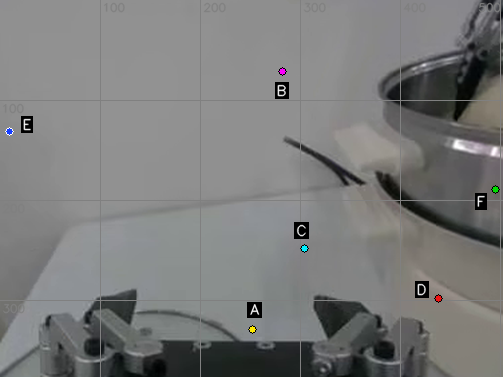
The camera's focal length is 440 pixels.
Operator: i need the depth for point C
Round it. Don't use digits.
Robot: Fifty-seven centimetres.
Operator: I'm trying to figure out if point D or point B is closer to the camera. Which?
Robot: Point D.
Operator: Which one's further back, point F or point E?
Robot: Point E.
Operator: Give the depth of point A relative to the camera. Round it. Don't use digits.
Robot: Forty-five centimetres.
